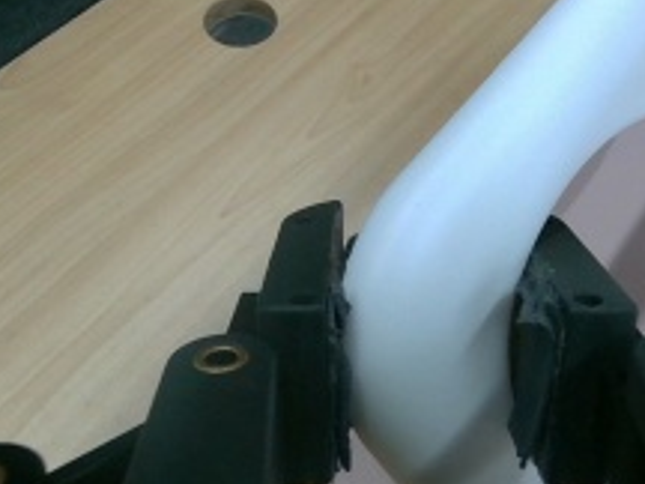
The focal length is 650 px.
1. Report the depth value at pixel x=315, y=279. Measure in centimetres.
Estimated at 9.1 centimetres.
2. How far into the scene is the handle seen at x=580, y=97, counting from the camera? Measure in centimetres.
Approximately 9.5 centimetres.
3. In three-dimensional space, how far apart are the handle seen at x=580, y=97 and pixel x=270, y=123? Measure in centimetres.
Just about 33.1 centimetres.
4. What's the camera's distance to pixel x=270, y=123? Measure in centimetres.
Depth: 41.4 centimetres.
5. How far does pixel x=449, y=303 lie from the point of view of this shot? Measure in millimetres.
Looks like 91 millimetres.
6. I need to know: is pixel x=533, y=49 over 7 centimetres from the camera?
yes
